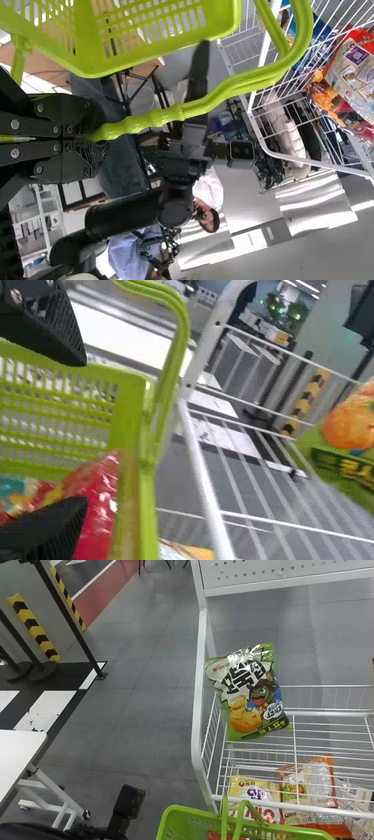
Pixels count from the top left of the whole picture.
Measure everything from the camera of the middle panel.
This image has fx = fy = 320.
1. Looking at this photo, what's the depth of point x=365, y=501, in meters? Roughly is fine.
Looks like 0.30 meters.
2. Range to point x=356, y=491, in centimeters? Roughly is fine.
Approximately 31 centimeters.
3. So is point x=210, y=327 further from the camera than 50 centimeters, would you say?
no
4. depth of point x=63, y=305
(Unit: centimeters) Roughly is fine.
Maybe 15 centimeters.
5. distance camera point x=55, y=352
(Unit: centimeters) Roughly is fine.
Point x=55, y=352 sits about 16 centimeters away.
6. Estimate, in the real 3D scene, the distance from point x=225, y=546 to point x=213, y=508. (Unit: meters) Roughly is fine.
It's about 0.03 meters.
